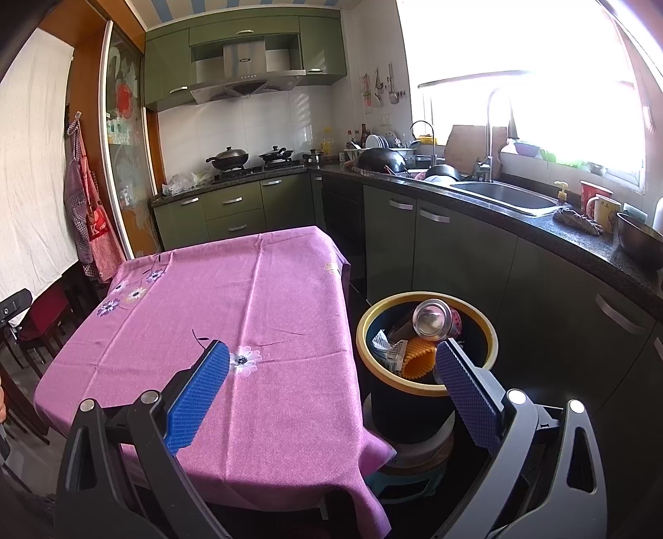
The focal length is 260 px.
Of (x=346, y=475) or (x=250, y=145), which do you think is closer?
(x=346, y=475)

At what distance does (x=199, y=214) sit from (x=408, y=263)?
1.558m

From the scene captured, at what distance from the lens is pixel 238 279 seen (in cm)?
49.1

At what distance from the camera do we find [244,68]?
151.5cm

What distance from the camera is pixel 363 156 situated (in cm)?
123.6

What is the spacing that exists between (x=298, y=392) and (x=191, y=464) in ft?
0.475

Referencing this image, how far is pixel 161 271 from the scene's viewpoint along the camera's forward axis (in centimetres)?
56.8

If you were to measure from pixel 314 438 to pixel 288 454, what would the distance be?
0.099ft

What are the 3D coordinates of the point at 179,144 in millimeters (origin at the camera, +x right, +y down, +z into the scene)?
(-1364, -1175, 1822)

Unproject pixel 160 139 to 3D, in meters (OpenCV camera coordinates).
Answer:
(-1.548, -1.221, 1.723)

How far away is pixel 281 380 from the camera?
0.885 feet

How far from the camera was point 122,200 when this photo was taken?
111.4cm

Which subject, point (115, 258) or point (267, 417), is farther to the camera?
point (115, 258)

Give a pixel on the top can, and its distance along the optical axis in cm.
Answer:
(435, 319), 35.2 cm

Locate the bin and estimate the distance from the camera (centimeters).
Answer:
(427, 386), 28.5 centimeters

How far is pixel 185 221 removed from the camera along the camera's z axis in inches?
67.15

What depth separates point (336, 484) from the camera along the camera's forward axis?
0.531 ft

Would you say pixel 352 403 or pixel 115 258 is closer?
pixel 352 403

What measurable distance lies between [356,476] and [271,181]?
192.6 cm
